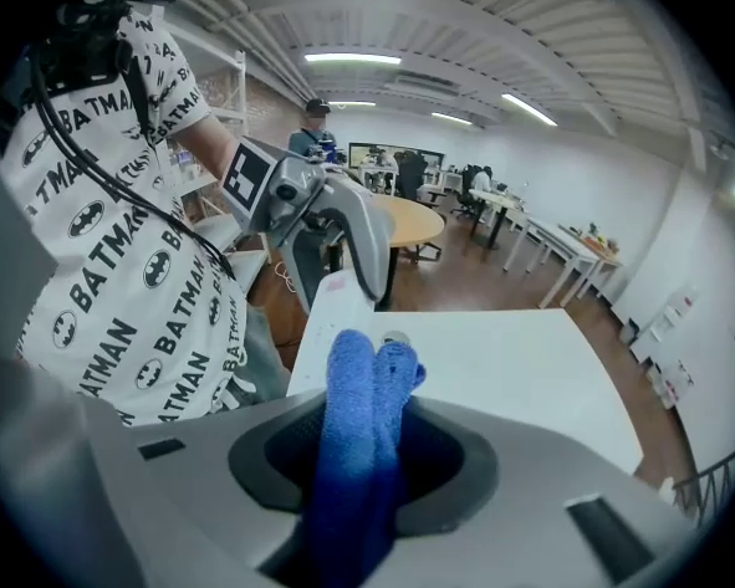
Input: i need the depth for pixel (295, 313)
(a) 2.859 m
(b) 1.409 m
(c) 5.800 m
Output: (b)
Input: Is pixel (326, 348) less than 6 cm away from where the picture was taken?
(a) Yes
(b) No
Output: (b)
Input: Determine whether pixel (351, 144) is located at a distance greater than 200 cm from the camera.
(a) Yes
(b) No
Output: (a)
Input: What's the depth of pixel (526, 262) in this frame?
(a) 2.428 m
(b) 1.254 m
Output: (a)
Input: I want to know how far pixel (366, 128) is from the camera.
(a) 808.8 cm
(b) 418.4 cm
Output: (b)
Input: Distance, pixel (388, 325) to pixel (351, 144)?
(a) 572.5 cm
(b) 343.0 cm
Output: (a)
